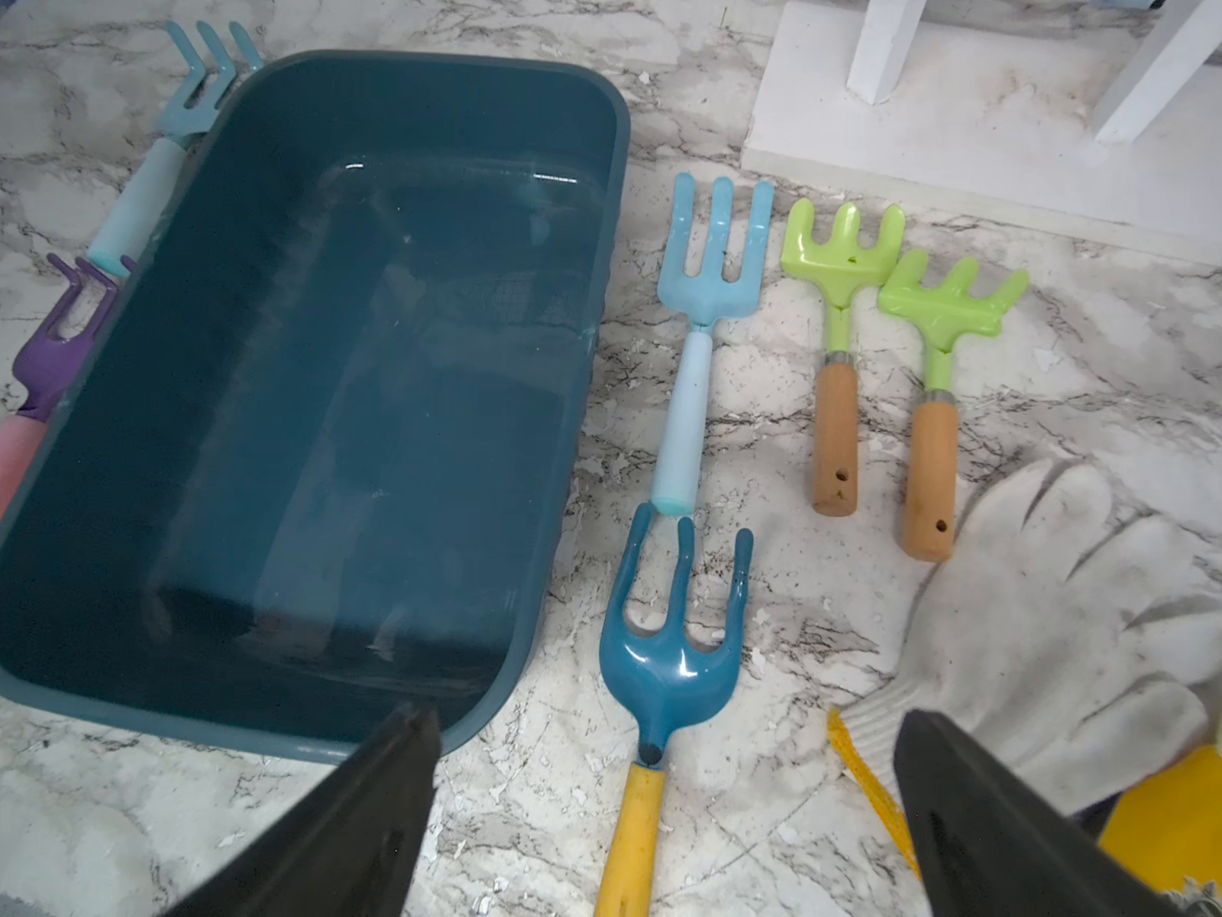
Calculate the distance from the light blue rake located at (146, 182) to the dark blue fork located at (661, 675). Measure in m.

Around 0.454 m

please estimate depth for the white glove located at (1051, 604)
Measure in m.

Around 0.255 m

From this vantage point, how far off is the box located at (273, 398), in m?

Around 0.312 m

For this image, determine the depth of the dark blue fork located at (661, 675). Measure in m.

Around 0.250 m

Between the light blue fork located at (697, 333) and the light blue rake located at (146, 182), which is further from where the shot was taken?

The light blue rake

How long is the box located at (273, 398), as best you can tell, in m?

Around 0.352 m

